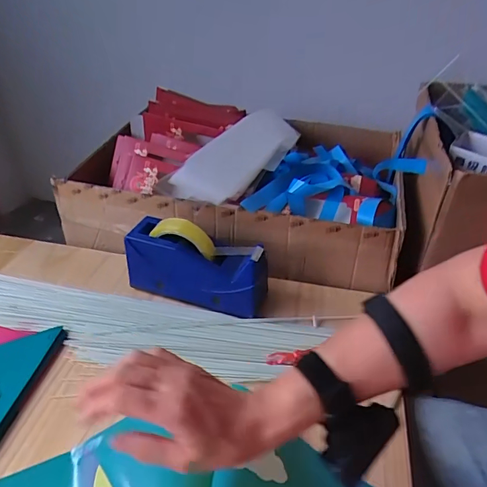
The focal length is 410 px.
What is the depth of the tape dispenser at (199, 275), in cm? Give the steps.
Edge pixels: (124, 248), (267, 286)
True size ≈ 21.4 cm
Size in the image = √((267 − 124)² + (286 − 248)²) = 148 px
Distance = focal length × true size / size in the image = 410 × 21.4 / 148 = 59.3 cm
